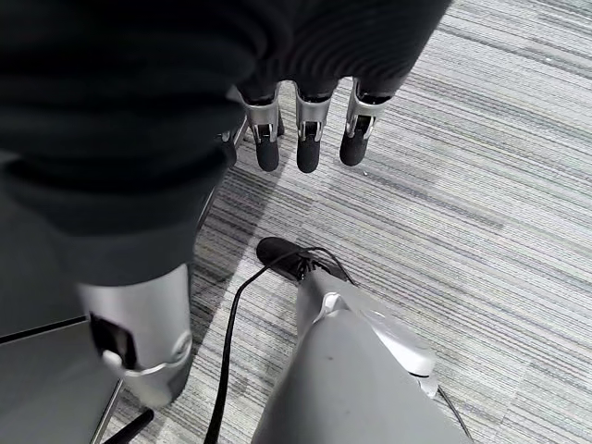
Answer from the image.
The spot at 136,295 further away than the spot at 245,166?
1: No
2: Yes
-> 1
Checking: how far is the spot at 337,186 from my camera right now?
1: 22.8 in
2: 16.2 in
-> 1
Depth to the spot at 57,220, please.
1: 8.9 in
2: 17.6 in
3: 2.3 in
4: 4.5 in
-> 3
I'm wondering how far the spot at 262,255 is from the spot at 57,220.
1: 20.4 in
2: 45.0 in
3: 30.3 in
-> 1
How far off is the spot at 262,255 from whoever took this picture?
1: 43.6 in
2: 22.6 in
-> 2
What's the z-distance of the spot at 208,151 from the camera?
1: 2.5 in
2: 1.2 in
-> 1
